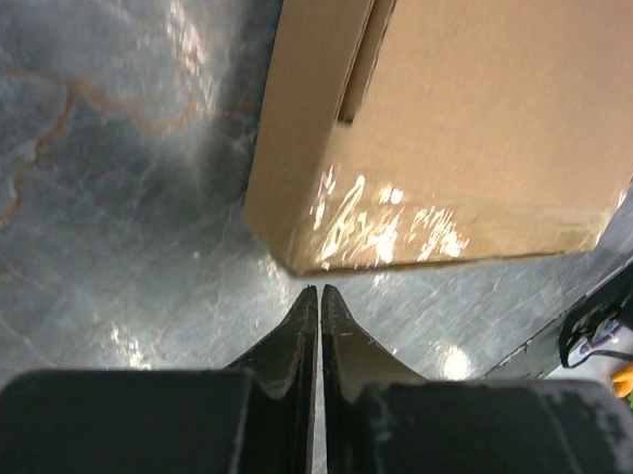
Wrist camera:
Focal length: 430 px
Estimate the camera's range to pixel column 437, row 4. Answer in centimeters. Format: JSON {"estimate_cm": 9.4}
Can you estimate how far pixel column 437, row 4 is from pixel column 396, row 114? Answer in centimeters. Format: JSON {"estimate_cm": 2.5}
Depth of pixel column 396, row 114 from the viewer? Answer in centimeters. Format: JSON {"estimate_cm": 10.5}
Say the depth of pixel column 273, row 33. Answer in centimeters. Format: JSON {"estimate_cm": 11.4}
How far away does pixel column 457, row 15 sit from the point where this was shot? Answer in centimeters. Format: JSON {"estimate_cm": 10.0}
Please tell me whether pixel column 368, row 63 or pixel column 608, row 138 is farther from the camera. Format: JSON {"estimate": "pixel column 608, row 138"}
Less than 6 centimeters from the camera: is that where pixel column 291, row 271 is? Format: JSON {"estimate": false}
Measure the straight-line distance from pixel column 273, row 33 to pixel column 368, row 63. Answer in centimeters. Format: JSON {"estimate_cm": 3.5}
